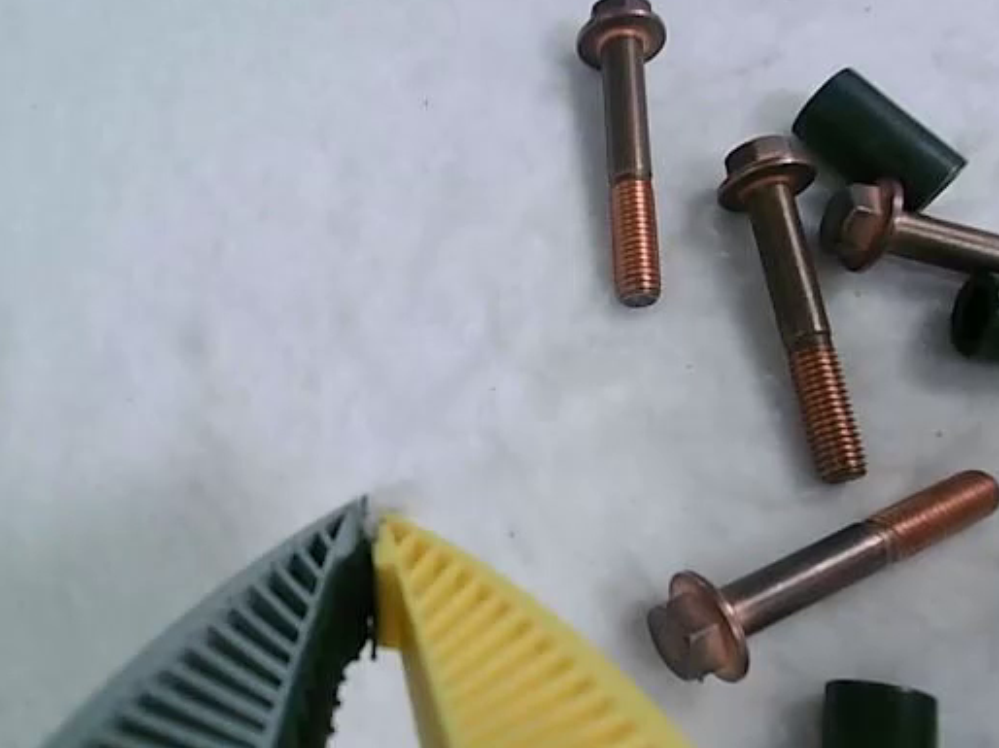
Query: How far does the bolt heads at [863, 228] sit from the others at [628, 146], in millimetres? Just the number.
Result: 49
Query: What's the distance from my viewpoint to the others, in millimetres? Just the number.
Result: 183
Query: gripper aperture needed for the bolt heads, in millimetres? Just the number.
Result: 13
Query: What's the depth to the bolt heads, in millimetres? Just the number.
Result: 176
